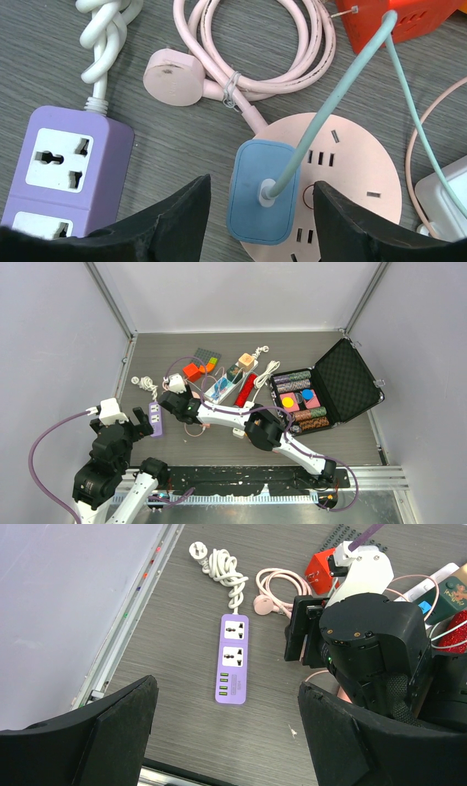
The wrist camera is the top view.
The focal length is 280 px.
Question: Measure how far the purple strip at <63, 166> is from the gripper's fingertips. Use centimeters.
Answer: approx. 12 centimetres

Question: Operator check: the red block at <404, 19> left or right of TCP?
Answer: right

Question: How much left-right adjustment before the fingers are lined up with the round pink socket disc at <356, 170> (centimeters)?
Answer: right: 6 centimetres

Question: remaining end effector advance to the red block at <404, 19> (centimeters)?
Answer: approx. 9 centimetres

